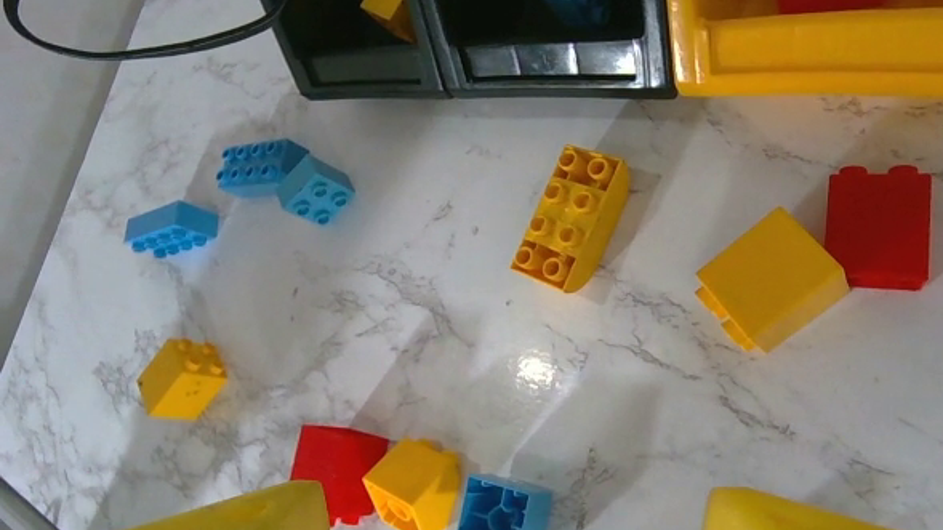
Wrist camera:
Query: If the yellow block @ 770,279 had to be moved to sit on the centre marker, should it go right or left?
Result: Left.
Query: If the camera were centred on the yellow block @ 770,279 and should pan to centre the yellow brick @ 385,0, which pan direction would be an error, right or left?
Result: Right.
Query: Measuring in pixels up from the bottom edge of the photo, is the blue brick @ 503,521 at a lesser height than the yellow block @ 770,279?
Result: Yes.
